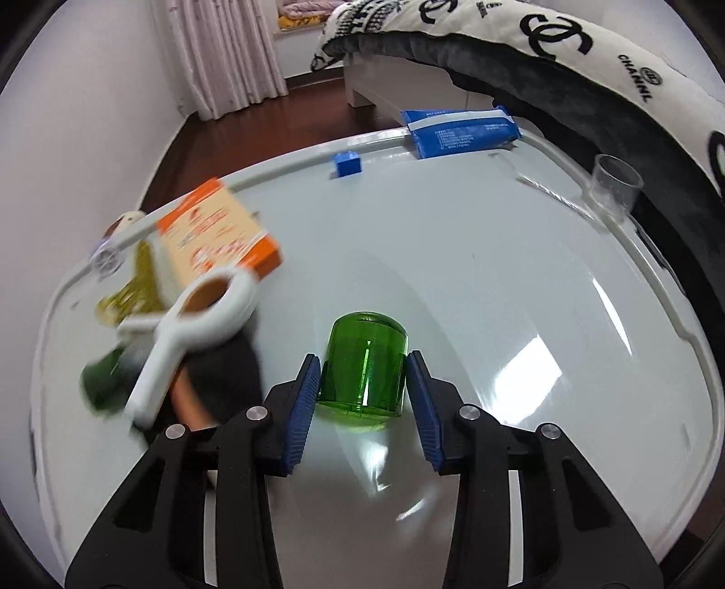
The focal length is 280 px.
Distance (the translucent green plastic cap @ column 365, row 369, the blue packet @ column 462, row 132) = 8.7 in
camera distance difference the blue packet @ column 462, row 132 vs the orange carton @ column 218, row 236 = 2.0 in
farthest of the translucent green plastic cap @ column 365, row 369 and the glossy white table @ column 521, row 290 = the glossy white table
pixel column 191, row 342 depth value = 4.3 in
